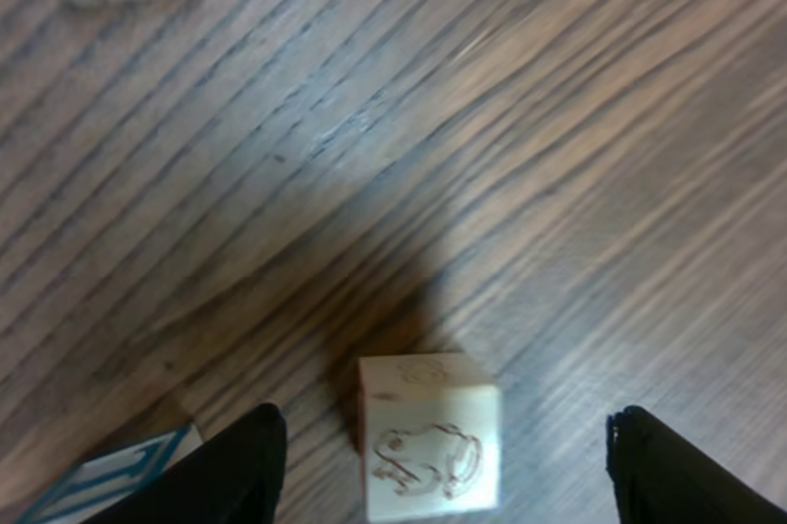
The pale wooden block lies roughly 1.5 centimetres from the fingertips.
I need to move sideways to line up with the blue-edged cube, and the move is 7.8 centimetres to the left.
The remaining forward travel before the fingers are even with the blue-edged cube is 0.6 centimetres.
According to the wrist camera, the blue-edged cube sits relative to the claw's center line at 2.0 centimetres down.
